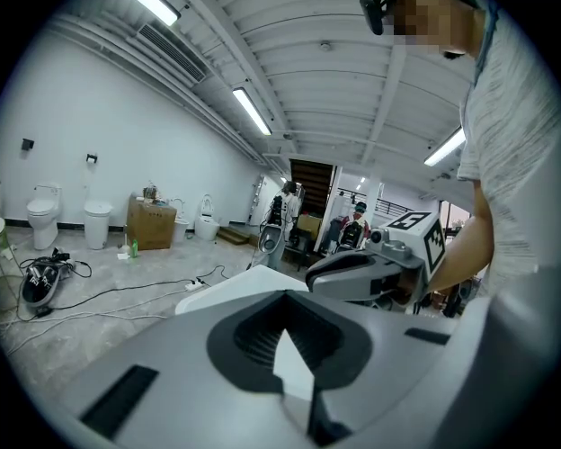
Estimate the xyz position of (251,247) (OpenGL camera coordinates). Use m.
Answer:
(-0.749, -0.600, -3.413)

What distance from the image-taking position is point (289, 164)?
3.855 metres

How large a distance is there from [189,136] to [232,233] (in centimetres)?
244.5

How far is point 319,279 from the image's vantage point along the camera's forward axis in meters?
0.135

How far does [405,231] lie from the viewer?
5.39 inches

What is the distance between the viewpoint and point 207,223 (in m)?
2.780

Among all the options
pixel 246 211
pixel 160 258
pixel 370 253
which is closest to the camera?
pixel 370 253

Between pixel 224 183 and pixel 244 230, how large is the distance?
1543 mm

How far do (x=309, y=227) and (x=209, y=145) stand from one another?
3.025 metres

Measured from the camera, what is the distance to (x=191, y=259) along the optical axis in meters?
1.781

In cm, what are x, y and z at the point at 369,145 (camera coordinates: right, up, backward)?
(157.0, 141.4, -196.4)

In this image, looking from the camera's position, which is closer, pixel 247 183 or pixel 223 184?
pixel 223 184

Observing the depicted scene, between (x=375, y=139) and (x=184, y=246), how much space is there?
3692mm

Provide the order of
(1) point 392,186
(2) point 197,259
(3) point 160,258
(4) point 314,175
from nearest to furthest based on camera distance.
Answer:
(3) point 160,258
(2) point 197,259
(4) point 314,175
(1) point 392,186

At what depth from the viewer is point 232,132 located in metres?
2.587

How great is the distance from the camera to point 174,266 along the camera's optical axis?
1.424m

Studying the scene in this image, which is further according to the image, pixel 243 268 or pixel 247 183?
pixel 247 183

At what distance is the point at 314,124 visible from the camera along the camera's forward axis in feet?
7.236

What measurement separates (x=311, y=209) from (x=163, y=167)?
4.089 m

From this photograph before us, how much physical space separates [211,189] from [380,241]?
11.645 feet

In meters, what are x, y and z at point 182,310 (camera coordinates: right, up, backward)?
(-0.346, -0.303, -0.368)

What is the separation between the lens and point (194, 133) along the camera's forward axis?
7.126 ft

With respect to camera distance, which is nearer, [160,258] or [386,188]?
[160,258]
